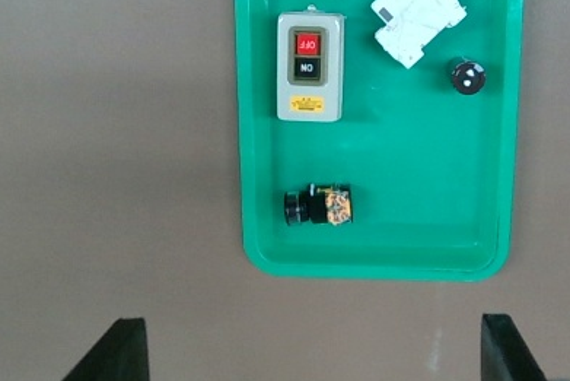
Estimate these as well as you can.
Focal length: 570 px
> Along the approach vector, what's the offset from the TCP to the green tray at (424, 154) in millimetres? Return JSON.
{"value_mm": 403}
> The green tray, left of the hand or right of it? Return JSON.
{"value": "right"}
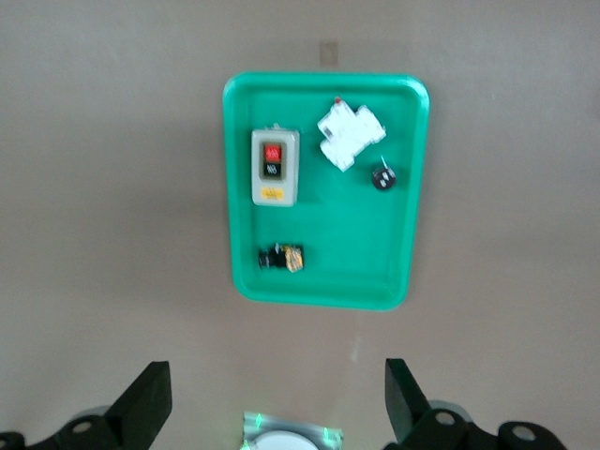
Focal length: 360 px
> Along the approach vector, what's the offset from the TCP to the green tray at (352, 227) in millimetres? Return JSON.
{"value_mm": 378}
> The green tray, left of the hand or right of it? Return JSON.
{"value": "right"}
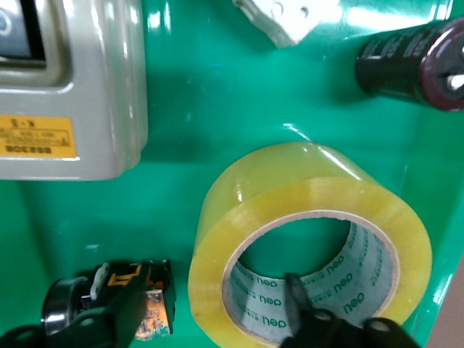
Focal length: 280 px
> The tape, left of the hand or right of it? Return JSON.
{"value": "right"}
